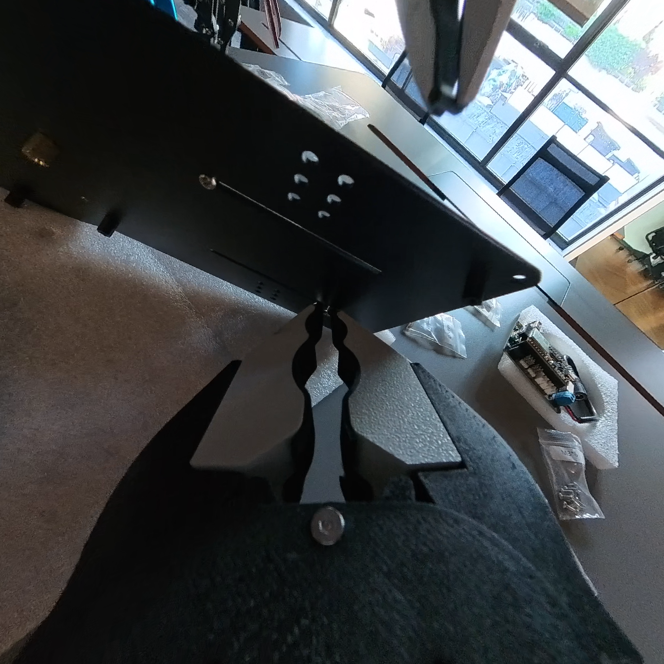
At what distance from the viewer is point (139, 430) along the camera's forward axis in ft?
0.40

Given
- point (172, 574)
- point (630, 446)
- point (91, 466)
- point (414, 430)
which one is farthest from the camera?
point (630, 446)

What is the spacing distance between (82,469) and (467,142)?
3.80m

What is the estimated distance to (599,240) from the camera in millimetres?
2252

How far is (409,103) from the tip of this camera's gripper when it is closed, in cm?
264.7

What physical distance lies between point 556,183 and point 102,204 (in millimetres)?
2419

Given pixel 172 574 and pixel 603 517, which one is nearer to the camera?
pixel 172 574

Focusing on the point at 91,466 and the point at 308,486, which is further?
the point at 308,486

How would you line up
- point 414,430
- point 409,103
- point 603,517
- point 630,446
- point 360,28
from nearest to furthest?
1. point 414,430
2. point 603,517
3. point 630,446
4. point 409,103
5. point 360,28

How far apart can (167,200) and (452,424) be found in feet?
0.43

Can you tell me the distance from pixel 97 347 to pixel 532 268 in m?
0.18

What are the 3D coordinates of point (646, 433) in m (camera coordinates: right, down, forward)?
(0.335, 0.108, 0.296)

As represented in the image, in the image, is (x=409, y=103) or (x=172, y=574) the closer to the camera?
(x=172, y=574)

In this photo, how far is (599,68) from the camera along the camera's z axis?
7.103ft

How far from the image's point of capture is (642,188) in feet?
7.56

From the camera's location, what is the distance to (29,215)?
149mm

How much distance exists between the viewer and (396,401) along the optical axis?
0.08 metres

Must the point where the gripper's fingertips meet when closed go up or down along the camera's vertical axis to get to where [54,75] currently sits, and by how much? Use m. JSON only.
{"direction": "up", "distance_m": 0.055}

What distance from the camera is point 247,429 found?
0.07 meters

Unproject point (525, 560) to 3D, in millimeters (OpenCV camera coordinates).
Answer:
(32, 37, 46)

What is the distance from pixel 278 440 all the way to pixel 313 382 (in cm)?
10.0

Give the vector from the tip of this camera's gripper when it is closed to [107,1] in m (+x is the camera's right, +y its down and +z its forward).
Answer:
(-0.042, -0.051, -0.099)

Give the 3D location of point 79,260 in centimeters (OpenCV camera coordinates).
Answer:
(-13.4, -3.8, 14.8)

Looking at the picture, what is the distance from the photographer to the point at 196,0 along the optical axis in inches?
10.78

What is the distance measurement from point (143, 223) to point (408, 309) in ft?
0.45

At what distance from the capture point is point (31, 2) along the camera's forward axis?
5.9 centimetres

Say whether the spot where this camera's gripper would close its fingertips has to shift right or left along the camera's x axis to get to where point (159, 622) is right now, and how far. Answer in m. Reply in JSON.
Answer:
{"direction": "left", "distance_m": 0.023}
